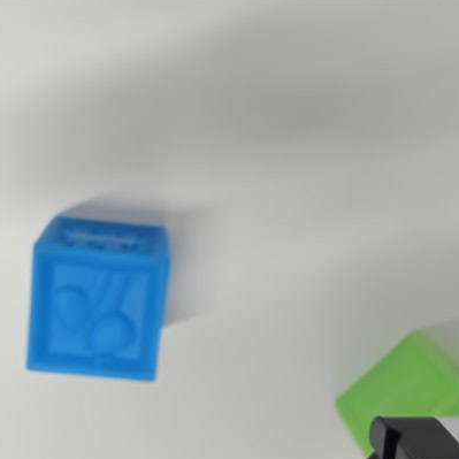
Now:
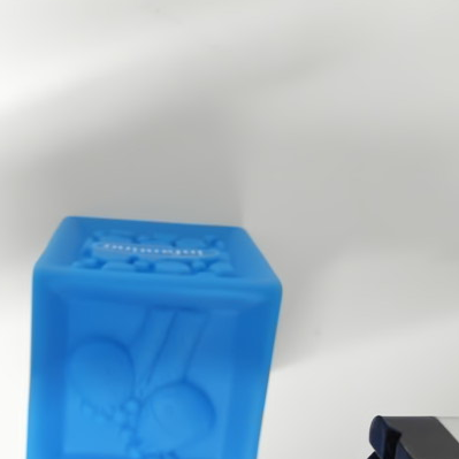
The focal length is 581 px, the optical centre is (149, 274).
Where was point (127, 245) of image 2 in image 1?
[89, 234]
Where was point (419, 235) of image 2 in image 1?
[272, 235]
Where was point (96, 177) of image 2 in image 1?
[73, 193]
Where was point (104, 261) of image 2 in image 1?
[74, 242]
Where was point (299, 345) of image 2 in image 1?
[200, 302]
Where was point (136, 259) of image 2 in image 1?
[94, 242]
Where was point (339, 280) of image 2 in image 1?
[225, 261]
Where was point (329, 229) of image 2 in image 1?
[218, 229]
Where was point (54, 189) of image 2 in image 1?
[47, 199]
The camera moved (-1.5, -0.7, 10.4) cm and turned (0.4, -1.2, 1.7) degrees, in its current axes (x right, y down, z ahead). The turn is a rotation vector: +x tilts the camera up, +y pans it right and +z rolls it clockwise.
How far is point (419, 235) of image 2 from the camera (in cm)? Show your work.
Match in image 1: (272, 235)
Lens distortion: small
With the camera's turn undone = (272, 235) rotated by (-0.4, 1.2, -1.7) degrees = (284, 235)
Disparity in x = 284 - 419 = -135 px
Pixels from centre = 284 - 149 = 135 px
Depth = (focal length * move right - pixels from centre * move ahead) / disparity = (581 * (-1.5) - 135 * 10.4) / (-135) = (-871.5 - 1404) / (-135) = -2275.5 / (-135) = 16.9 cm
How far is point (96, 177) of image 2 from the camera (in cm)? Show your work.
Match in image 1: (73, 193)
Lens distortion: small
With the camera's turn undone = (73, 193) rotated by (-0.4, 1.2, -1.7) degrees = (83, 199)
Disparity in y = 199 - 177 = 22 px
Pixels from centre = 199 - 274 = -75 px
Depth = (focal length * move down - pixels from centre * move ahead) / disparity = (581 * (-0.7) - (-75) * 10.4) / 22 = (-406.7 - (-780)) / 22 = 373.3 / 22 = 17.0 cm
